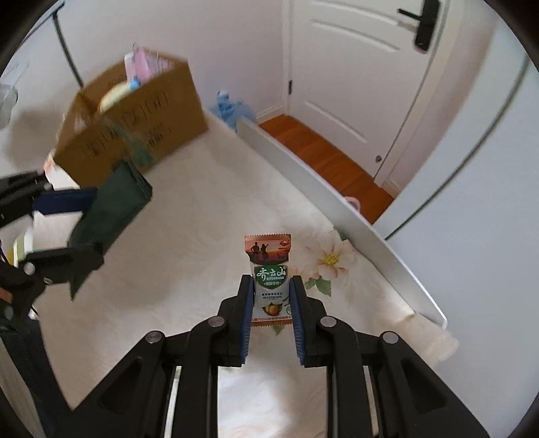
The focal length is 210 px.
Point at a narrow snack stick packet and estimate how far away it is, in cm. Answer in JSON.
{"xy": [268, 251], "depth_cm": 11.2}
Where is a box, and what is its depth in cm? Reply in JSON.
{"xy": [161, 116], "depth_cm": 16.9}
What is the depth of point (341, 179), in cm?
109.9
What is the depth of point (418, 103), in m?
0.562
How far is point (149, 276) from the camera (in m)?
0.160
